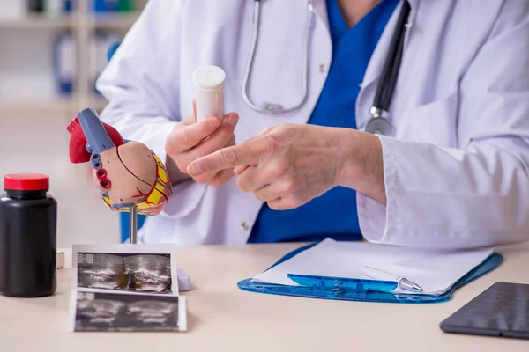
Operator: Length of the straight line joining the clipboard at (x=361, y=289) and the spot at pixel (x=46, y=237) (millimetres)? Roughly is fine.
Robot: 313
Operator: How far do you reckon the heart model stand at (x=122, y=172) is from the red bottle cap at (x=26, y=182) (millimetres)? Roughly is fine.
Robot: 90
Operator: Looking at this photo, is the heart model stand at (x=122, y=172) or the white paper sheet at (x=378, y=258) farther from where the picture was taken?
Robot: white paper sheet
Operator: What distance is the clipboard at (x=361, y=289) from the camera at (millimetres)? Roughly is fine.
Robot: 1036
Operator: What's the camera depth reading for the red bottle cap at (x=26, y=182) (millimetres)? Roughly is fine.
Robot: 945
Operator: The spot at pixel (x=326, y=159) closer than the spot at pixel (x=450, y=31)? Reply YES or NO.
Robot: YES.
